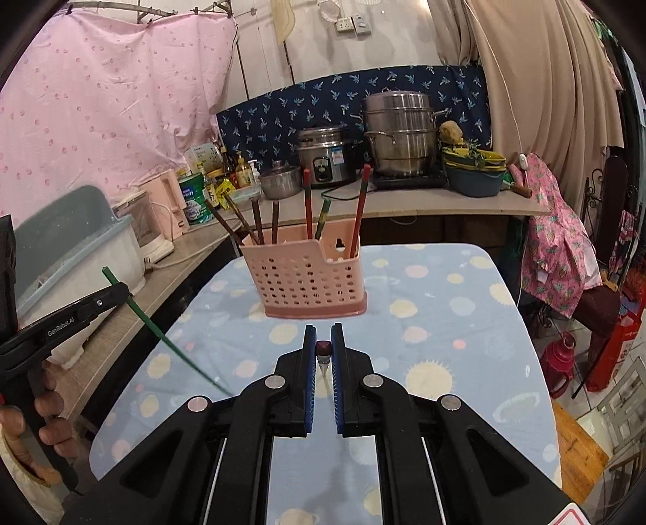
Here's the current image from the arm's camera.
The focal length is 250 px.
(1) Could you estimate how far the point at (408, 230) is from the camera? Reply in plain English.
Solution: Relative to the camera, the point at (408, 230) sits at a depth of 82.7 cm.
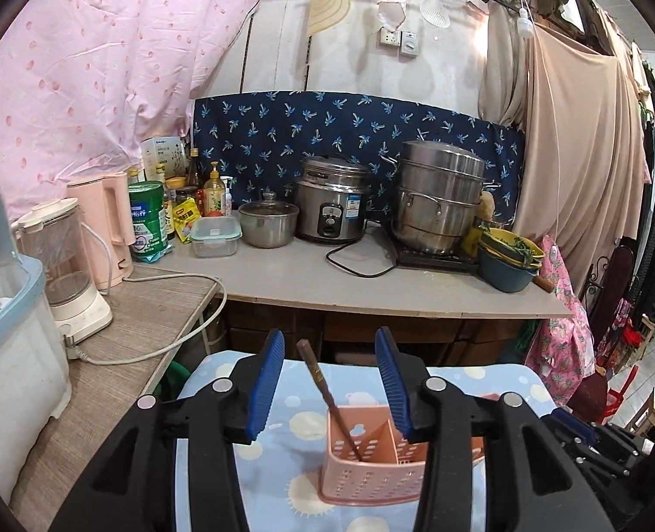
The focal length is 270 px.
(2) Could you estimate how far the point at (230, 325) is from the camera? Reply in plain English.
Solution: Relative to the camera, the point at (230, 325) sits at a depth of 74.7 cm.
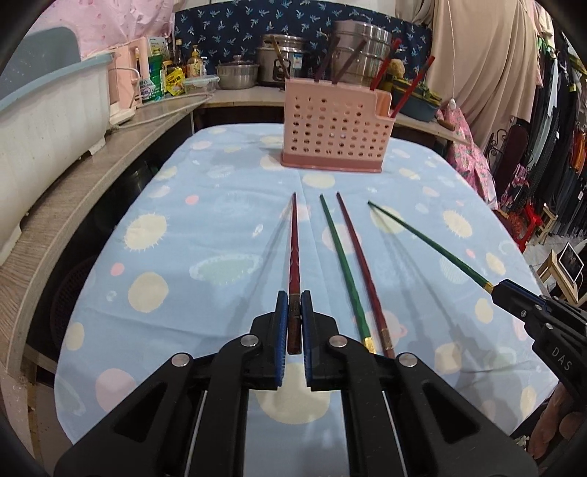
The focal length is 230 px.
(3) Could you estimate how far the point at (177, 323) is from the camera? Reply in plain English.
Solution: Relative to the camera, the point at (177, 323) sits at a depth of 17.0 cm.
